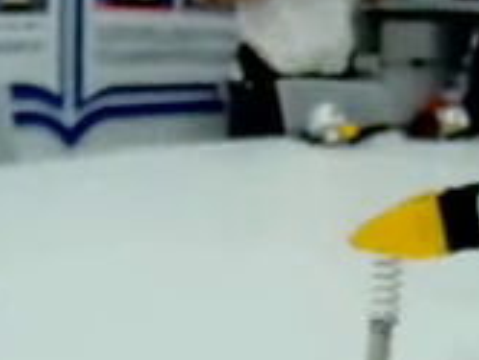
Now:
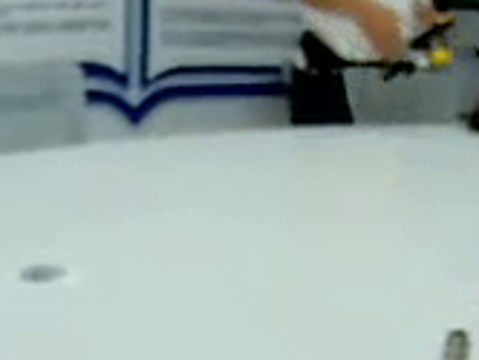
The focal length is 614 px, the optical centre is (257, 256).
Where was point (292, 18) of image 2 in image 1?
[227, 34]
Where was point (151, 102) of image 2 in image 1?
[86, 123]
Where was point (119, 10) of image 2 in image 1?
[53, 30]
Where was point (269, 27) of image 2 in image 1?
[204, 44]
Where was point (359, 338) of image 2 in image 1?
[282, 343]
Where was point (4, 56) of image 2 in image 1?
out of view
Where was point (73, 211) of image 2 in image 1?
out of view
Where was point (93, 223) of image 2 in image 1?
[13, 238]
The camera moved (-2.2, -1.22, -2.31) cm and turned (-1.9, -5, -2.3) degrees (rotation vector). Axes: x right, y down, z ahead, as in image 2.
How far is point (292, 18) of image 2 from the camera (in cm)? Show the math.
Match in image 1: (227, 34)
Lens distortion: too large to triangulate
Estimated depth ≈ 263.4 cm
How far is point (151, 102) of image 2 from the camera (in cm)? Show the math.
Match in image 1: (86, 123)
Lens distortion: too large to triangulate
Estimated depth ≈ 237.7 cm
